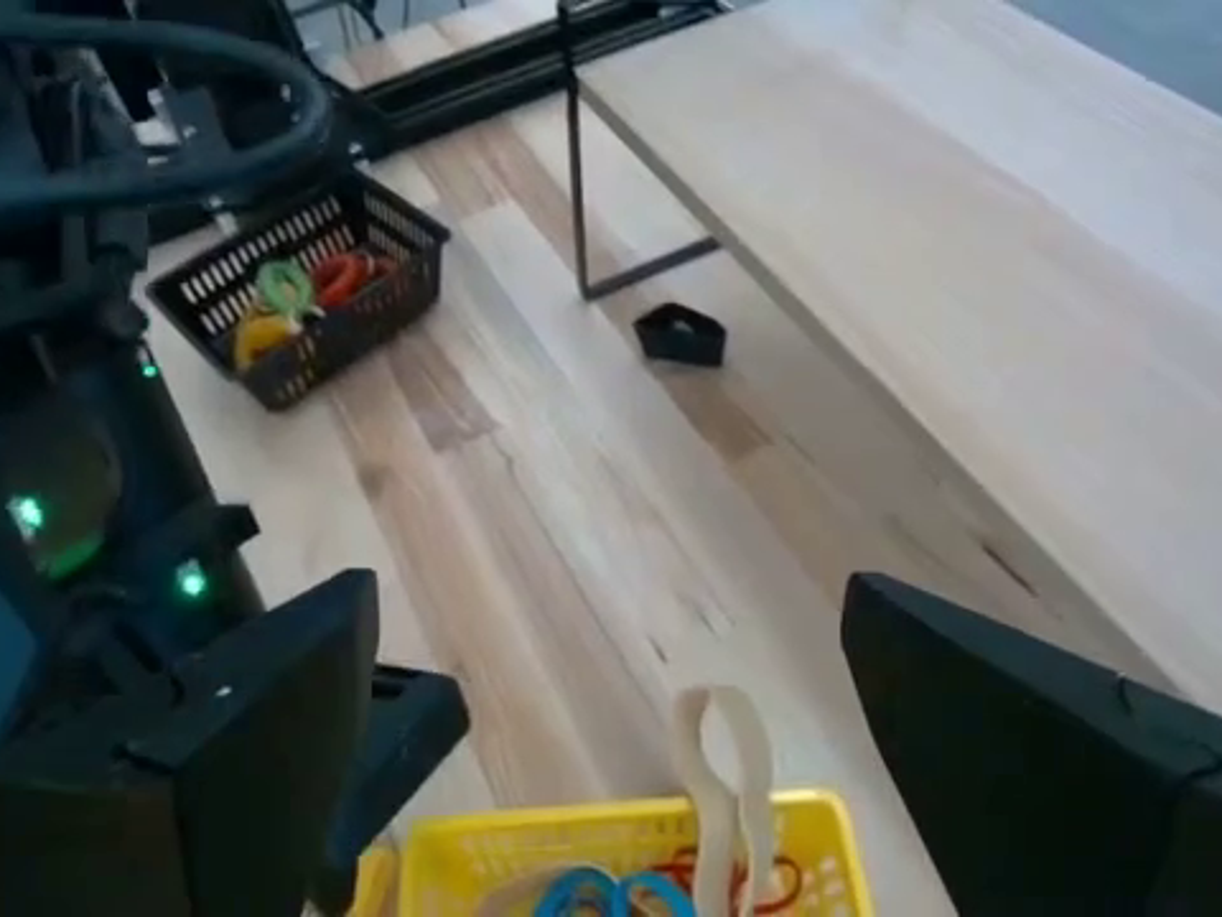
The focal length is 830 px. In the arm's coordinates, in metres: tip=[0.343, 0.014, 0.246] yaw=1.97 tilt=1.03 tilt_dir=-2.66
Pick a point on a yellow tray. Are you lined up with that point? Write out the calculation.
Yellow tray: pixel (609, 854)
Going straight down, the gripper lands at: (642, 828)
Offset right in the image ≈ -0.014 m
Offset up in the image ≈ 0.021 m, ignoring height (the point only appears below the landing spot because of the viewpoint)
Image right, in the arm's axes = (cos(yaw), sin(yaw)) = (cos(1.97), sin(1.97)) = (-0.389, 0.921)
Image up, in the arm's axes = (-sin(yaw), cos(yaw)) = (-0.921, -0.389)
Move = offset right × image right + offset up × image up = -0.014 × (-0.389, 0.921) + 0.021 × (-0.921, -0.389) = (-0.014, -0.021) m
Target = tip + move = (0.343, 0.014) + (-0.014, -0.021) = (0.329, -0.007) m
Length of the move = √((-0.014)² + (-0.021)²) = 0.025 m
Lined up (within 0.02 m)? 0.025 ≥ 0.02, so no
